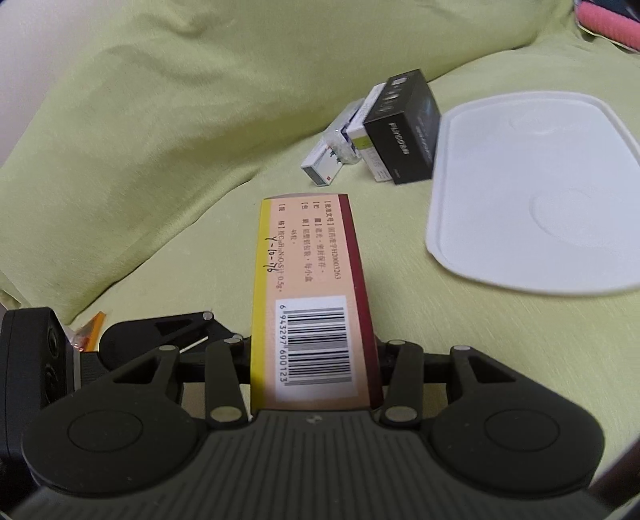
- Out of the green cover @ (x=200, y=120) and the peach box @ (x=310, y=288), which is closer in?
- The peach box, it seems.
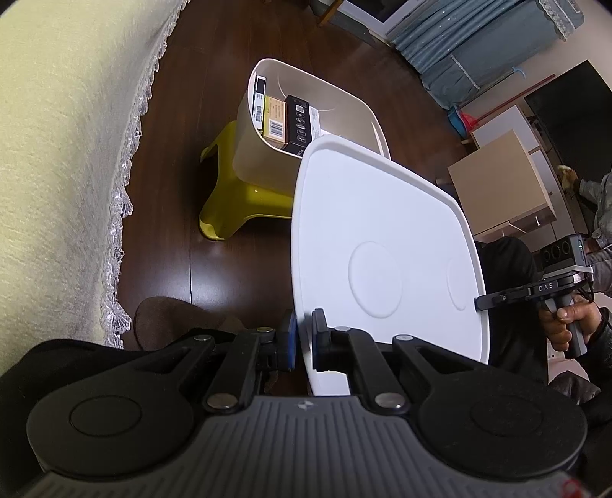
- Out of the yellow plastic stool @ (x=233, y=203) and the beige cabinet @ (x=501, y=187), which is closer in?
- The yellow plastic stool, it seems.
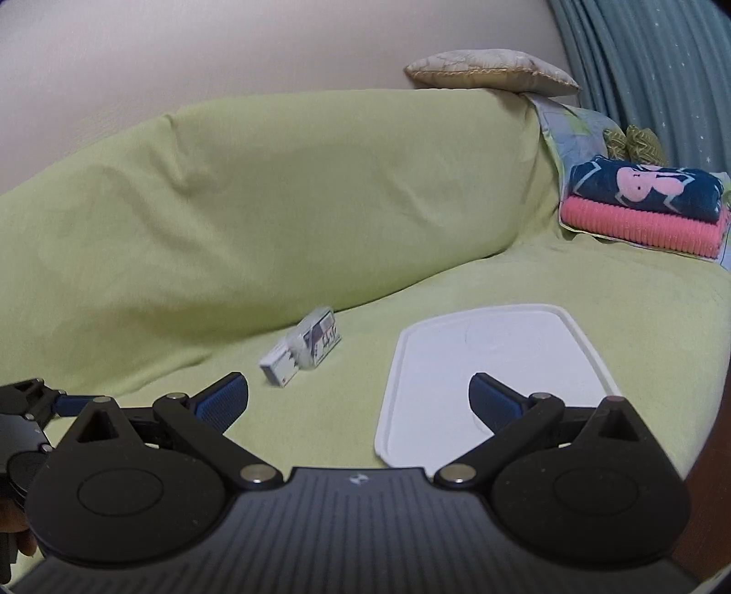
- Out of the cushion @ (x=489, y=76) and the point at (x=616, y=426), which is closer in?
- The point at (x=616, y=426), it seems.
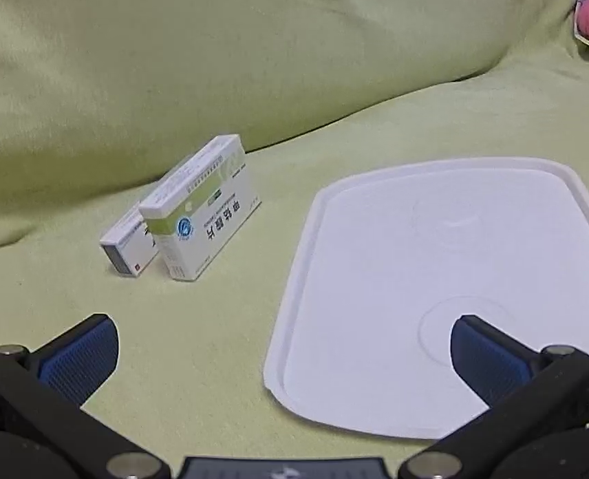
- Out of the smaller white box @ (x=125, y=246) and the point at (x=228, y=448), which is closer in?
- The point at (x=228, y=448), it seems.
